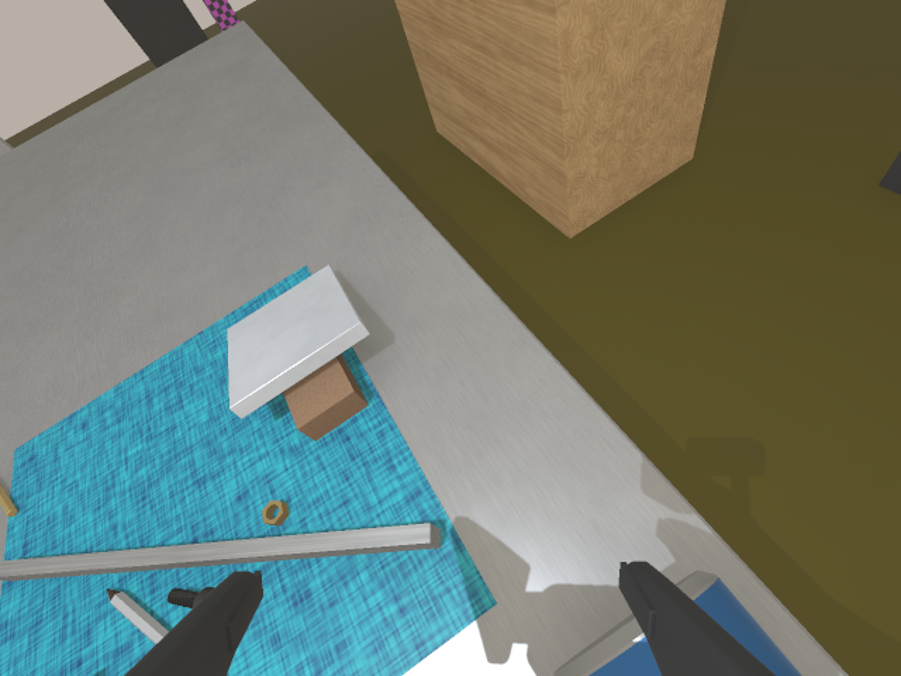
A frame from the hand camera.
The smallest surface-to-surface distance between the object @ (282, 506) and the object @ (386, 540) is 0.9 cm.
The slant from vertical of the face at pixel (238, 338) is 74°.
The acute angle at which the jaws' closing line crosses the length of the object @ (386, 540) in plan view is 0°.
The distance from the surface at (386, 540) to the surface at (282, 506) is 7.8 cm.
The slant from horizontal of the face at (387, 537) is 0°.
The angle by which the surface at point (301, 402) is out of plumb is 90°.
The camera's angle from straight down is 36°.
